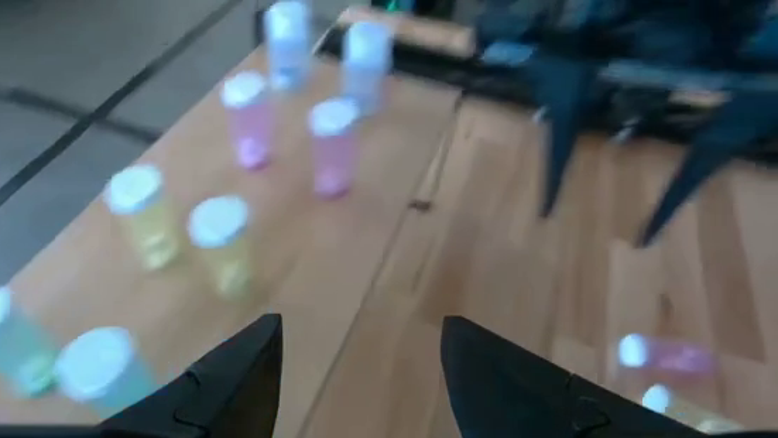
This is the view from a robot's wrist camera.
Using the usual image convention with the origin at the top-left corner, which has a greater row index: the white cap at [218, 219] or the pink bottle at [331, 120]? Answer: the white cap
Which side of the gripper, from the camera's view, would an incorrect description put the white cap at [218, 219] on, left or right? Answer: right
